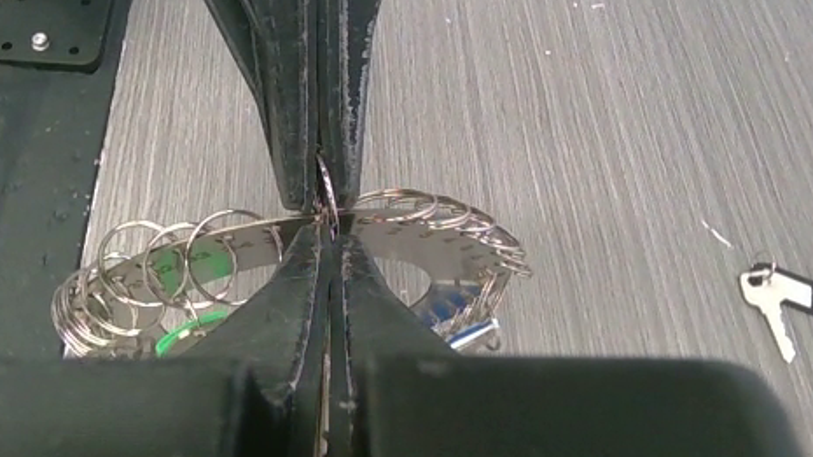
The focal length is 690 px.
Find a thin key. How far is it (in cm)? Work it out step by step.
Position in the image: (761, 289)
Edge pixels: (753, 272), (795, 356)
Apparent size = sqrt((795 - 753)^2 + (356 - 272)^2) = 94 px
Physical size ≈ 5.0 cm
Distance = focal length * physical size / apparent size = 690 * 5.0 / 94 = 36.7 cm
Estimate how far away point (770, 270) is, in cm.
40.2
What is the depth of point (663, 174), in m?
0.432
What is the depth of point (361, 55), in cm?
13.7
